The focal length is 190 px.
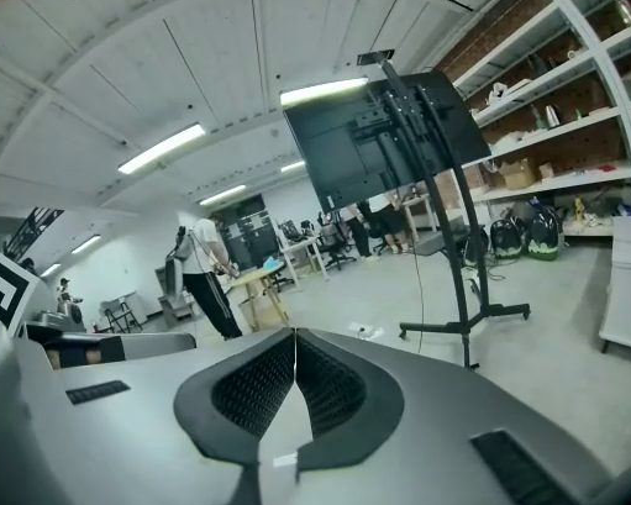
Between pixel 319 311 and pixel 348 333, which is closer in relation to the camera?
pixel 348 333

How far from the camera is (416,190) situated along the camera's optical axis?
349.7 centimetres

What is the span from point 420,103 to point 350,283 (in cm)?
228.8

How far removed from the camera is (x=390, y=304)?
1.752 metres

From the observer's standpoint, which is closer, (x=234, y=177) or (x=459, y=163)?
(x=459, y=163)

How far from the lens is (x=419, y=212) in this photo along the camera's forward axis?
380.4 cm

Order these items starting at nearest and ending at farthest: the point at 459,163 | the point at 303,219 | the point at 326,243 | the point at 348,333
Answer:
the point at 459,163
the point at 348,333
the point at 326,243
the point at 303,219

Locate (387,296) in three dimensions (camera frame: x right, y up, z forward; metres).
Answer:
(0.754, -0.472, 1.915)

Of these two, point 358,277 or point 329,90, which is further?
point 358,277

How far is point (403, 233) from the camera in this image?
286.8cm

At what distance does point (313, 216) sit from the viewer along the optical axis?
4.520 meters

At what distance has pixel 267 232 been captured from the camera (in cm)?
434.6

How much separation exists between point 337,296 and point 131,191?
4.072m

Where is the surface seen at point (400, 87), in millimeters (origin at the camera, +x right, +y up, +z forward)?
(502, 907, 780)

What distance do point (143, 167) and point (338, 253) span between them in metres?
4.049

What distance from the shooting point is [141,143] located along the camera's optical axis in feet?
5.385

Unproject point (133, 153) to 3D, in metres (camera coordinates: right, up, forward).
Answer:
(-2.518, 1.345, 1.692)

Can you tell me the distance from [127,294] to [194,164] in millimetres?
3213

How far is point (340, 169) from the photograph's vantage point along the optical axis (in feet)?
3.098

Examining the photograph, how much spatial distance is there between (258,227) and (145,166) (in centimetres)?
269.8

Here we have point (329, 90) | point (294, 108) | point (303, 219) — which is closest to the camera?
point (294, 108)

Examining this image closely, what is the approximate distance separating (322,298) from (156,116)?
3.160 meters

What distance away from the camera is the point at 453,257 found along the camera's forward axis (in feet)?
2.886
